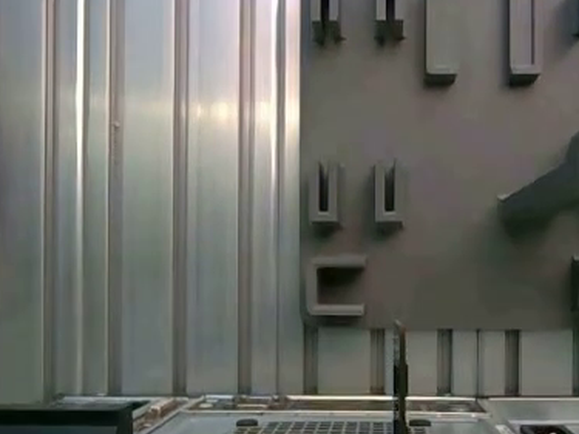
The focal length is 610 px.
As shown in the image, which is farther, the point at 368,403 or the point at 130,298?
the point at 130,298

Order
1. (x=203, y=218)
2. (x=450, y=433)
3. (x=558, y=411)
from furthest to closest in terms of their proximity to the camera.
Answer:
(x=203, y=218)
(x=558, y=411)
(x=450, y=433)

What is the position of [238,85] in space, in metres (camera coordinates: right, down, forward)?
(-0.029, -0.077, 0.379)

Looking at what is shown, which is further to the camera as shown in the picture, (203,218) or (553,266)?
(203,218)

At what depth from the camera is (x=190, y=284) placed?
1.214 ft

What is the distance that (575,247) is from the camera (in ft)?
1.101

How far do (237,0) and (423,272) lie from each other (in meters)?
0.196

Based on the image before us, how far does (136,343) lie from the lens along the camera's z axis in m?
0.371

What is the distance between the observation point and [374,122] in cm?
35.7

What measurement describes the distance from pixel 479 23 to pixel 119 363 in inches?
11.39

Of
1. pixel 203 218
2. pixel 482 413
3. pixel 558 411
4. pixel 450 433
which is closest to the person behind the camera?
pixel 450 433

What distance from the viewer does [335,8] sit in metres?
0.344

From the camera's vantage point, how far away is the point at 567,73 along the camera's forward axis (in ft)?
1.132

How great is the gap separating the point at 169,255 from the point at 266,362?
0.281 ft

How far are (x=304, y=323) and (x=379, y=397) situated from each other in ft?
0.200

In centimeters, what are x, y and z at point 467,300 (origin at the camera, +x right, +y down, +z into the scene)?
(10.2, 4.8, 34.2)

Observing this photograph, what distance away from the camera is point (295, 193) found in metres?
0.367

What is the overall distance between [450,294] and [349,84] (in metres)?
0.134

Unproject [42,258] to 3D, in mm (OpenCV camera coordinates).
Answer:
(-147, 26, 384)

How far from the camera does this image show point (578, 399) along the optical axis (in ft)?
1.058

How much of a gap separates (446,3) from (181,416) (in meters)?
0.266

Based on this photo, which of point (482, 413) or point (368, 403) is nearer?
point (482, 413)

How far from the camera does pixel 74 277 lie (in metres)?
0.380
